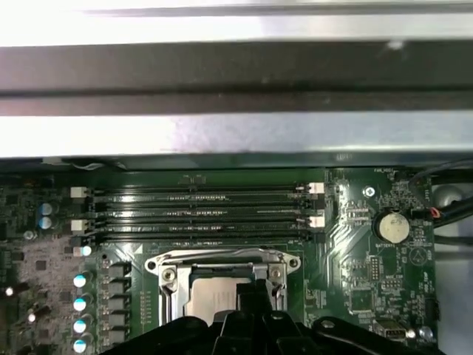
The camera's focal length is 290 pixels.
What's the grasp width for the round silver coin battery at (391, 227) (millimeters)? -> Close to 21 mm.
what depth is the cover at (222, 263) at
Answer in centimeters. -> Its depth is about 19.2 cm.
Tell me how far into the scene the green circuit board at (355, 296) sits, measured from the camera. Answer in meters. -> I'd say 0.194 m.
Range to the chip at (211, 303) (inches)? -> About 7.3 in from the camera.
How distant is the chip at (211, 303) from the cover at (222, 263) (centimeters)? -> Straight line: 2.6 cm.
